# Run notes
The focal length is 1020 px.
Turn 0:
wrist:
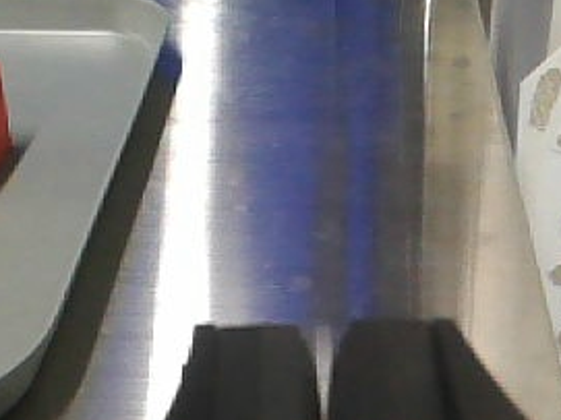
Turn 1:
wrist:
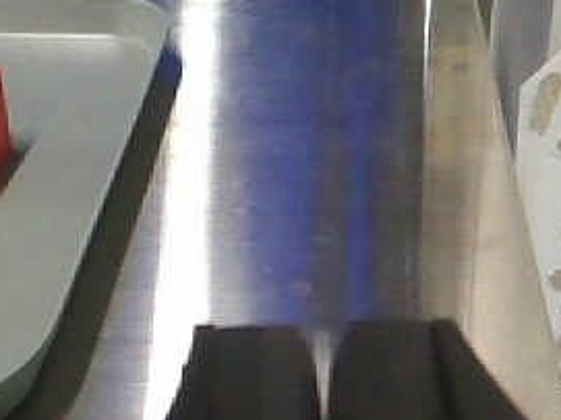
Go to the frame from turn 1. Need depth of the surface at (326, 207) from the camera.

338 mm

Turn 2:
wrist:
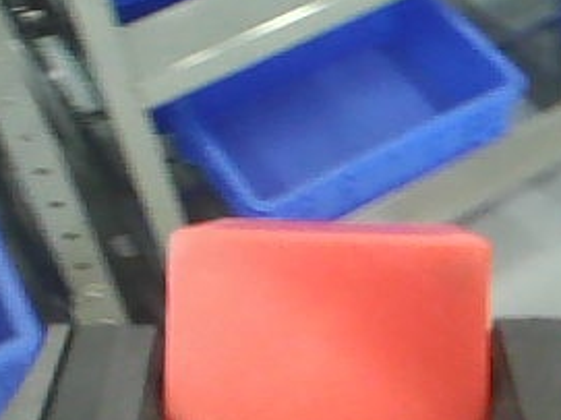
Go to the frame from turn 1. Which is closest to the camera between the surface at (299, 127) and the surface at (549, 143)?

The surface at (299, 127)

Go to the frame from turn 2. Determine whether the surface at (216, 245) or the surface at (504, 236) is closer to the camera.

The surface at (216, 245)

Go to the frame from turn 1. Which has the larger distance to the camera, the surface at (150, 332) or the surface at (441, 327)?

The surface at (150, 332)

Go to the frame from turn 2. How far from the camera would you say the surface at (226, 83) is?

1485 mm

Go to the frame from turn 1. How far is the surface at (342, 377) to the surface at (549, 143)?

780 mm

